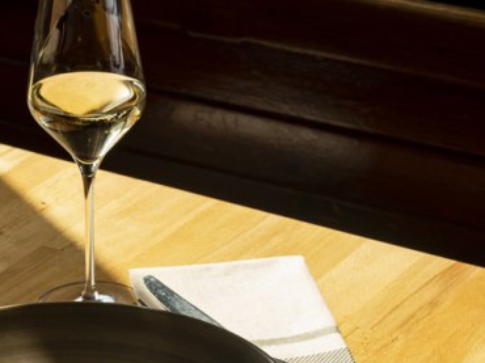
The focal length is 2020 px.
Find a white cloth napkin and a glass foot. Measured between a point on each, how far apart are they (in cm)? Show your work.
White cloth napkin: at (279, 332), depth ≈ 138.0 cm
Glass foot: at (101, 295), depth ≈ 140.8 cm
Offset in the image plane ≈ 12.5 cm
Depth offset = 140.8 - 138.0 = 2.8 cm
Distance = sqrt(offset in the image plane^2 + depth offset^2) = sqrt(12.5^2 + 2.8^2) = 12.8 cm
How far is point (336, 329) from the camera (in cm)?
137.5
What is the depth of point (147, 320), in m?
1.295
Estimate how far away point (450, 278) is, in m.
1.464
